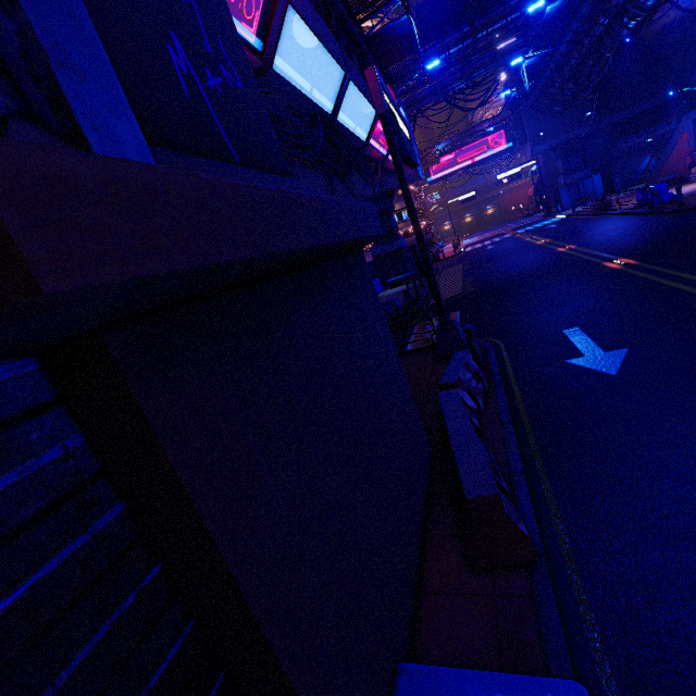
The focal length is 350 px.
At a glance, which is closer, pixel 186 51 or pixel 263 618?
pixel 263 618

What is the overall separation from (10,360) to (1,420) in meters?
0.23

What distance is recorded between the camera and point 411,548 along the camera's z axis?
3.68 meters

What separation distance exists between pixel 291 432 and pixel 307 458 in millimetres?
231

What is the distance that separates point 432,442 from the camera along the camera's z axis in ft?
19.5

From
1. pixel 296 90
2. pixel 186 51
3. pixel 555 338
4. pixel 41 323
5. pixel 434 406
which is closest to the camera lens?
pixel 41 323

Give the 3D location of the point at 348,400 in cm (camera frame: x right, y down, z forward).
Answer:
(0, 48, 315)

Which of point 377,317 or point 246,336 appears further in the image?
point 377,317

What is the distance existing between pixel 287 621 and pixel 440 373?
731cm

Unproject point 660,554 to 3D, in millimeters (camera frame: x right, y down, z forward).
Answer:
(2929, 1930, 3260)

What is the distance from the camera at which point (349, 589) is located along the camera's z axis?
2412 mm

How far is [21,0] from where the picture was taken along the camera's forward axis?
4.90 ft

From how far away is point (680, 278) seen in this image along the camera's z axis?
9414 millimetres

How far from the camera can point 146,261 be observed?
123 cm

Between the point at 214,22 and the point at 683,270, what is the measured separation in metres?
12.7

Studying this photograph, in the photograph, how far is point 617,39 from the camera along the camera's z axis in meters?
21.7

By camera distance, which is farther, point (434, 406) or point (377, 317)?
point (434, 406)

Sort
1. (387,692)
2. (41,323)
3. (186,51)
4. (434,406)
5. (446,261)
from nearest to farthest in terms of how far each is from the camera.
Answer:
(41,323), (387,692), (186,51), (434,406), (446,261)

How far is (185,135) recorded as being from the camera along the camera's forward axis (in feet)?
8.80

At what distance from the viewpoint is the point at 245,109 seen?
11.9ft

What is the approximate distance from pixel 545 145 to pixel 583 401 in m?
45.1

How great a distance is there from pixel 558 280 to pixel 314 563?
49.0 ft

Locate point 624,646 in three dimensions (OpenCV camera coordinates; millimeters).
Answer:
(2175, 2346, 2734)
